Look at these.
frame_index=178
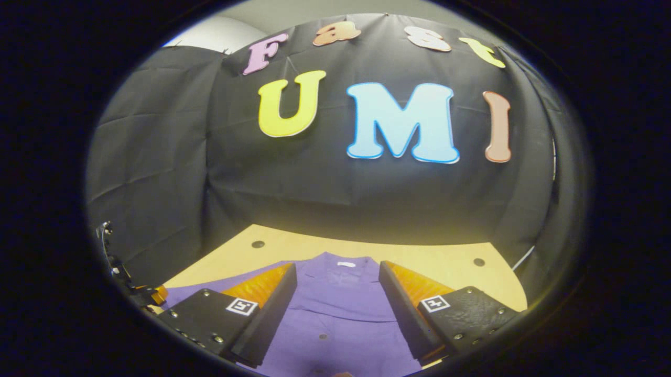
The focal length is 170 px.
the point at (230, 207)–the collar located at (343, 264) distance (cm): 65.1
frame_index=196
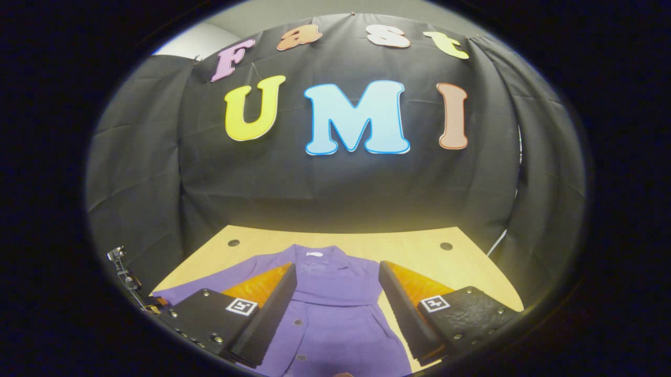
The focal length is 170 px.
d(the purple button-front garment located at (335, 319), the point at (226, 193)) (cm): 68.1
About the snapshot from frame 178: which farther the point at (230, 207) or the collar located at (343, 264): point at (230, 207)
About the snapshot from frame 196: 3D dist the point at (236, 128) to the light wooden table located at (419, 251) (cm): 83.3
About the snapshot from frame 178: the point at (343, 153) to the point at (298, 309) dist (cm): 48.8
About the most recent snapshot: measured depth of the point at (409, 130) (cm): 47.2
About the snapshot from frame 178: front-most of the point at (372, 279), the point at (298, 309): point at (298, 309)
